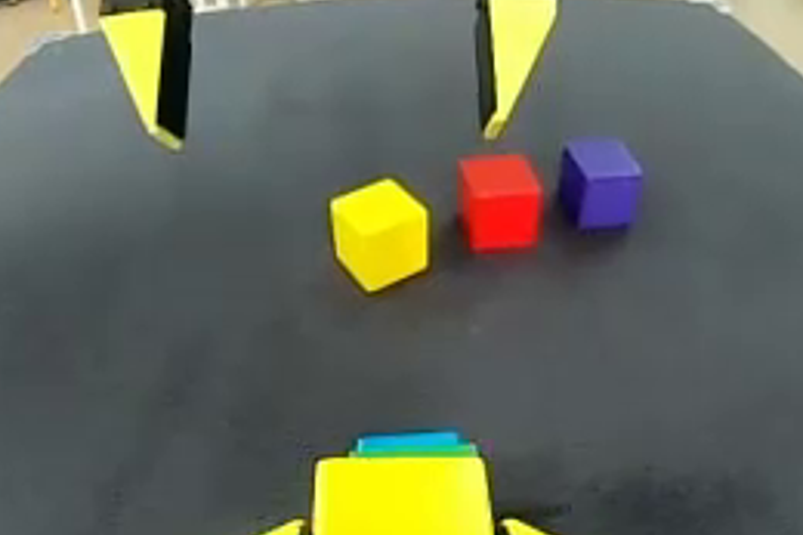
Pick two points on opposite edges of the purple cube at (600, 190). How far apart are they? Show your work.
Actual size ≈ 4.3 cm
Opposite edges: (600, 140), (600, 230)
Size in pixels = 230 - 140 = 90 px
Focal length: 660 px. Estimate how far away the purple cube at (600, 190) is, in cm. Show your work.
Distance from the camera = focal length × actual size / size in pixels = 660 × 4.3 / 90 = 31.5 cm
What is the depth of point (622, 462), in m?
0.209
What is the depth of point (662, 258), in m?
0.284
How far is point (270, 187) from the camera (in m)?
0.329
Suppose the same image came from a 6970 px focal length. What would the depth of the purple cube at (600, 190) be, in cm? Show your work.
Distance from the camera = focal length × actual size / size in pixels = 6970 × 4.3 / 90 = 333.0 cm
